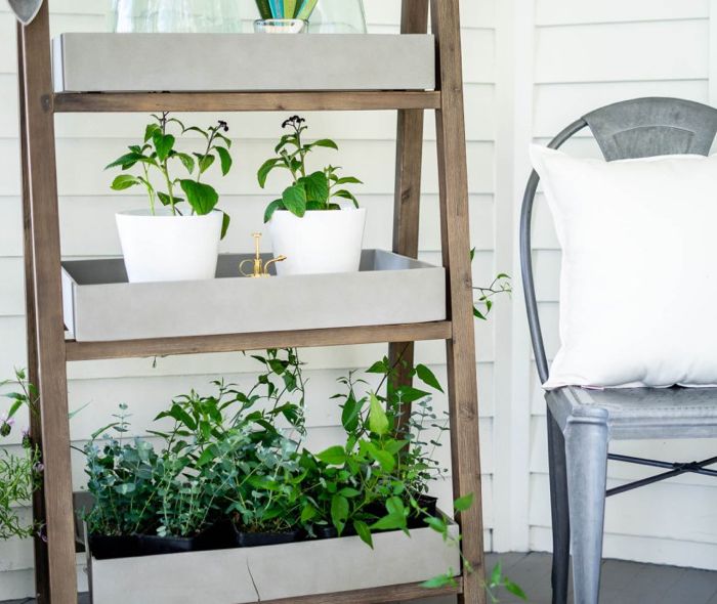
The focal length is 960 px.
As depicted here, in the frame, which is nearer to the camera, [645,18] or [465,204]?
[465,204]

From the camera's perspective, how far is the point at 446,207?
1.79m

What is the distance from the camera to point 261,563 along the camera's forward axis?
173 cm

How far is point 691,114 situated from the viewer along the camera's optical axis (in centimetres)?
204

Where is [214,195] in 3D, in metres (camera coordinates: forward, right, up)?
(1.78, -0.27, 0.20)

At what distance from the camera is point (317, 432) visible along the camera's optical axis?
2336mm

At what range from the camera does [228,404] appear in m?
2.12

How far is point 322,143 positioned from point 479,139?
0.58 metres

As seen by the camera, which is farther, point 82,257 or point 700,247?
point 82,257

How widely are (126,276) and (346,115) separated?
0.67m

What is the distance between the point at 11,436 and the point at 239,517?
2.13 feet

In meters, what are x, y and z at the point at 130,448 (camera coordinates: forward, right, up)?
(1.82, -0.43, -0.28)

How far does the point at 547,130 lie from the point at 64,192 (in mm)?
1153

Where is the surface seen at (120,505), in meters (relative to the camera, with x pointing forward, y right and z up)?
(1.82, -0.45, -0.39)

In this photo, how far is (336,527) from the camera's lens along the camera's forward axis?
69.5 inches

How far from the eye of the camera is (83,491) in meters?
2.17

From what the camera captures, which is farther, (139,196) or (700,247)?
(139,196)

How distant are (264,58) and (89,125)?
0.66 m

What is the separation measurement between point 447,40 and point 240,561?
1.02 meters

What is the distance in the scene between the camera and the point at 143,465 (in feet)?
6.13

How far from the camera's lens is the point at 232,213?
2252 mm
